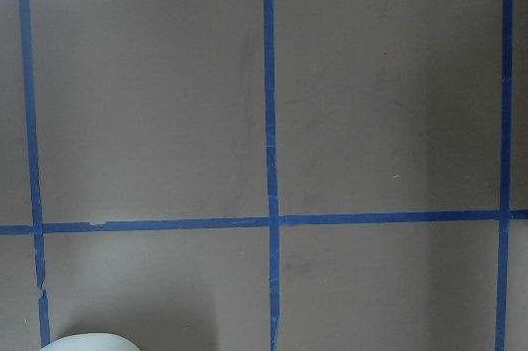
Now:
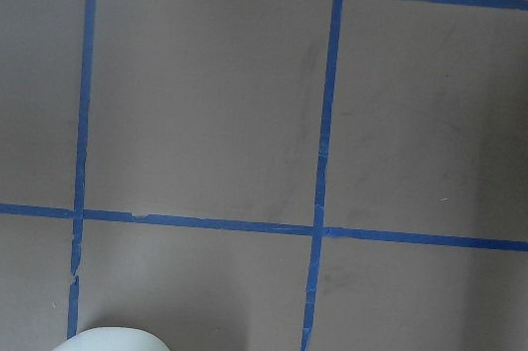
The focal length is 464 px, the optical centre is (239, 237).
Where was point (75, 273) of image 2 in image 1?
[42, 287]
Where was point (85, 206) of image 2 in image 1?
[44, 221]
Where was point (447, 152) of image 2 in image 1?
[394, 129]
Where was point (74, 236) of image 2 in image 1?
[36, 251]
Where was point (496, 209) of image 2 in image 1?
[449, 181]
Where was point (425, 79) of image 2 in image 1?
[364, 59]
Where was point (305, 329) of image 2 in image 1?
[273, 318]
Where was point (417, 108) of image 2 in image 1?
[359, 88]
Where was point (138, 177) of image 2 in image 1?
[92, 187]
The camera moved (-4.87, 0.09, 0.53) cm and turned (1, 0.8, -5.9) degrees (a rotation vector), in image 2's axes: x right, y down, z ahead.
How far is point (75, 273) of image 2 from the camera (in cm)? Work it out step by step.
Same point in image 1: (42, 287)
Lens distortion: small
Without the rotation = (42, 287) rotated by (-1, -0.8, 5.9) degrees = (29, 274)
Shift in x = 29 - 75 = -46 px
Pixels from centre = 29 - 239 = -210 px
Depth = (focal length * move right - pixels from centre * move ahead) / shift = (464 * (-4.87) - (-210) * 0.53) / (-46) = (-2259.68 - (-111.3)) / (-46) = -2148.38 / (-46) = 46.7 cm
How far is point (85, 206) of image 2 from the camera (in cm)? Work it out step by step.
Same point in image 1: (44, 221)
Lens distortion: small
Without the rotation = (44, 221) rotated by (-1, -0.8, 5.9) degrees = (39, 209)
Shift in x = 39 - 85 = -46 px
Pixels from centre = 39 - 239 = -200 px
Depth = (focal length * move right - pixels from centre * move ahead) / shift = (464 * (-4.87) - (-200) * 0.53) / (-46) = (-2259.68 - (-106)) / (-46) = -2153.68 / (-46) = 46.8 cm
